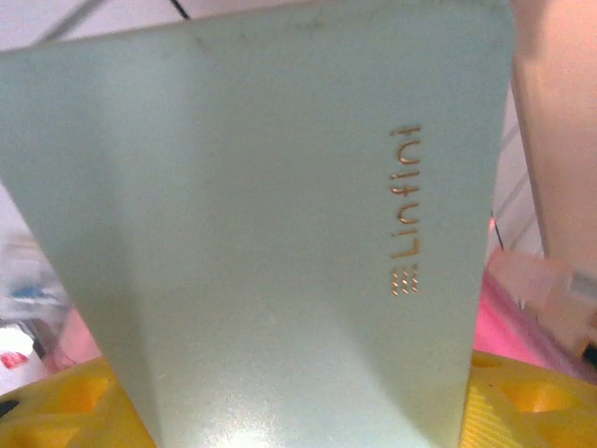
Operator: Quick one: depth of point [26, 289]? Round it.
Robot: approx. 0.24 metres
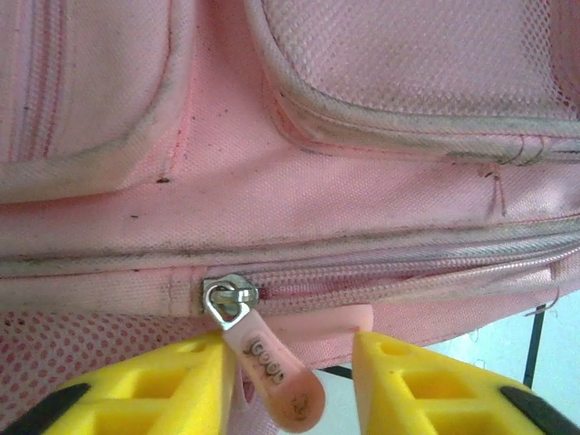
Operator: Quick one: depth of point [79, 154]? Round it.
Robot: approx. 0.08 metres
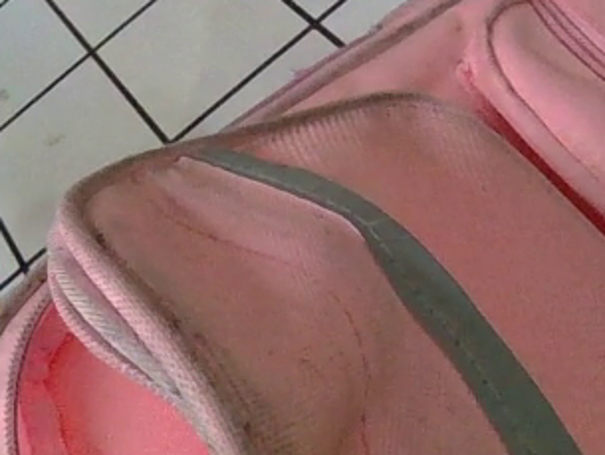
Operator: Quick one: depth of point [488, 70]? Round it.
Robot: approx. 0.24 metres
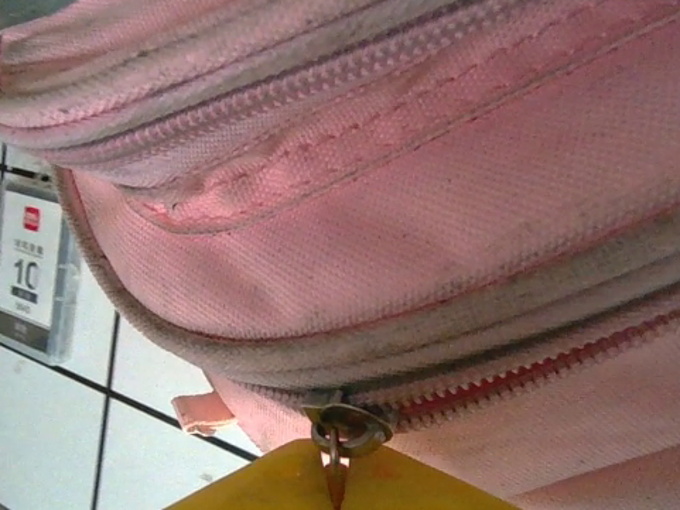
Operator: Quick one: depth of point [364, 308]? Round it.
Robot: approx. 0.08 metres
